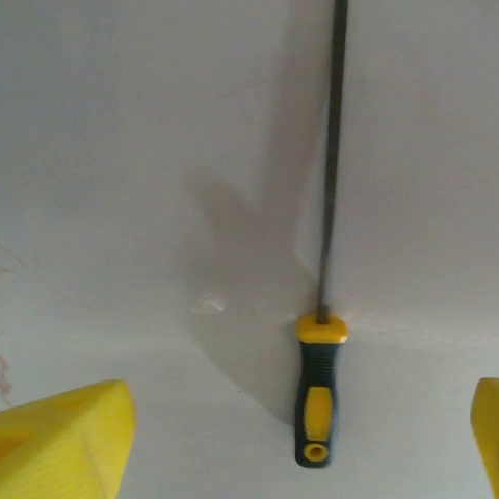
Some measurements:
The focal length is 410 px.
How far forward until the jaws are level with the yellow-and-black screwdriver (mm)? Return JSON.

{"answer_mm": 36}

